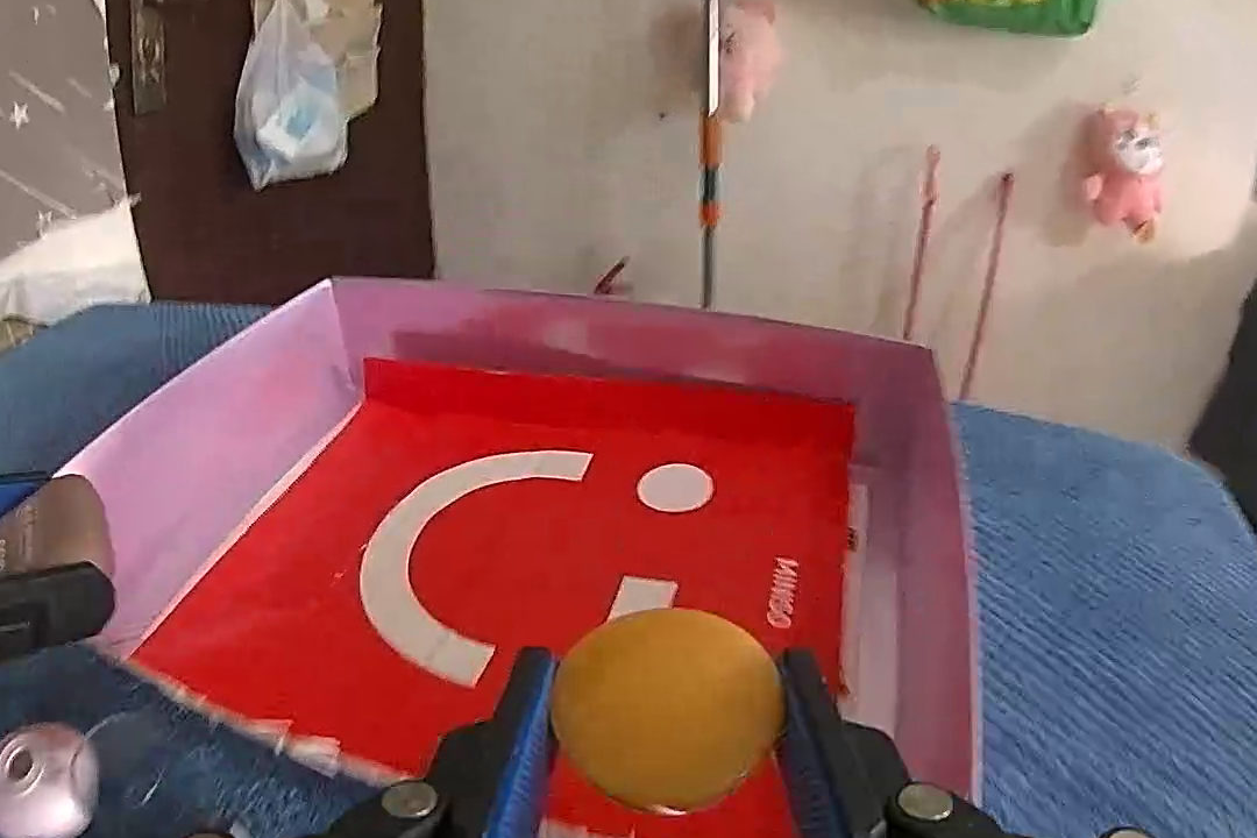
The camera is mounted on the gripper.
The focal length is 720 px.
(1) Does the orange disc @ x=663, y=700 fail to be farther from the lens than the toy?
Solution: yes
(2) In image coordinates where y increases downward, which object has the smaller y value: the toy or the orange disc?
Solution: the toy
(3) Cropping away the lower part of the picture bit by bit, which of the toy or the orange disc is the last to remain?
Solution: the toy
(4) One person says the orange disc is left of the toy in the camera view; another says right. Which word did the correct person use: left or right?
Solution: left
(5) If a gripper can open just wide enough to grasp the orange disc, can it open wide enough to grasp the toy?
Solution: no
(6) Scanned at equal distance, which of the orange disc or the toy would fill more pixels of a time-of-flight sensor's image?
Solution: the toy
